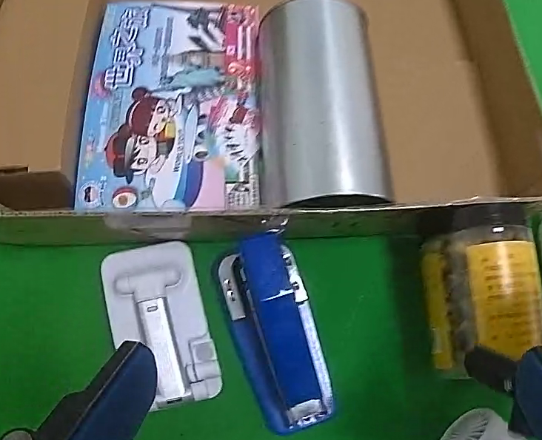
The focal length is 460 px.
How far back from the lens is the point at <330, 29>?
=> 0.280m
Can you tell how far the point at <135, 58> is from the camera?
=> 0.300m
How far does the camera sit from the point at <132, 117>?
=> 0.287m
The point at <388, 293> is how far from the camera?
=> 0.313m
What is the depth value of the point at <43, 365>?
=> 0.263m
what depth is the point at <490, 164> at
=> 0.346m
The point at <163, 399> — depth?
=> 0.256m
